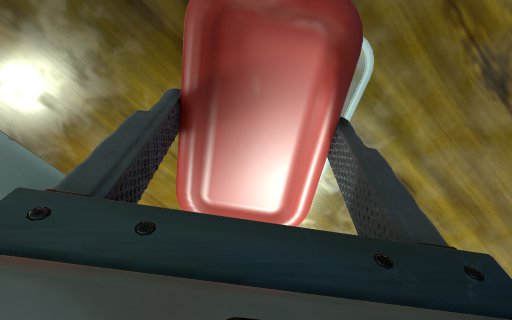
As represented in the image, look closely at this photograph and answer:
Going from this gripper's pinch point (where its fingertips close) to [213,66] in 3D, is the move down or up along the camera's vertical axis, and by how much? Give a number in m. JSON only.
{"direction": "up", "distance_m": 0.027}

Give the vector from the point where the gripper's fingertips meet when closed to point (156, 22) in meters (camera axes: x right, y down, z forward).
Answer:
(-0.086, -0.091, 0.055)

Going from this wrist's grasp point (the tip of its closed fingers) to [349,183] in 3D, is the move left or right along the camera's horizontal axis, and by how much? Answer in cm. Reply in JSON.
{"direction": "right", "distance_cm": 4.7}

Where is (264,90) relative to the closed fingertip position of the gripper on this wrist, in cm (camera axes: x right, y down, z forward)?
(0.4, -1.4, -2.5)

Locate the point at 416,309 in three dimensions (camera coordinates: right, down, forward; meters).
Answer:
(0.034, 0.032, 0.065)

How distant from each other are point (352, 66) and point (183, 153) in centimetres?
11.6

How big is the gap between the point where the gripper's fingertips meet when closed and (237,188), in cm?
5.1

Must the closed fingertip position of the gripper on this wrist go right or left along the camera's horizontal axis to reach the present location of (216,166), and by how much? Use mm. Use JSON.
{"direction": "left", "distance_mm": 28}

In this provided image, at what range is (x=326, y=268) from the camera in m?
0.070

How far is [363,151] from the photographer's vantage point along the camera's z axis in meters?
0.158

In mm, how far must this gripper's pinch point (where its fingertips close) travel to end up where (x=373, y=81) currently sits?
140

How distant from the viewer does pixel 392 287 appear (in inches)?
2.70

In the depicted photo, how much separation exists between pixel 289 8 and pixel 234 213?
141mm

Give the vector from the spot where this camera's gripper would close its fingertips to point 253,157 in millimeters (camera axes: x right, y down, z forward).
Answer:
(-2, 26, -2)

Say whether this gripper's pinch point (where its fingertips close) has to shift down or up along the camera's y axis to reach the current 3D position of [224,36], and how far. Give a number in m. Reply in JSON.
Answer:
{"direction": "up", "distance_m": 0.041}

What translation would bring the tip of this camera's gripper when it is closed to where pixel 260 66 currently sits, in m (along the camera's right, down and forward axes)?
(0.002, -0.026, -0.032)

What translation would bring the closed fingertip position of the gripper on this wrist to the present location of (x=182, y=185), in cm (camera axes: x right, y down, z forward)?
(-5.2, 4.5, 0.5)

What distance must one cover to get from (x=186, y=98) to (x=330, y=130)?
0.295 ft

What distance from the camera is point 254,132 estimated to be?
0.195 meters

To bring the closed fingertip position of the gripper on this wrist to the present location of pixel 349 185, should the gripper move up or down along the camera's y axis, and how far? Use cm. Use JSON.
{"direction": "down", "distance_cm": 4.0}
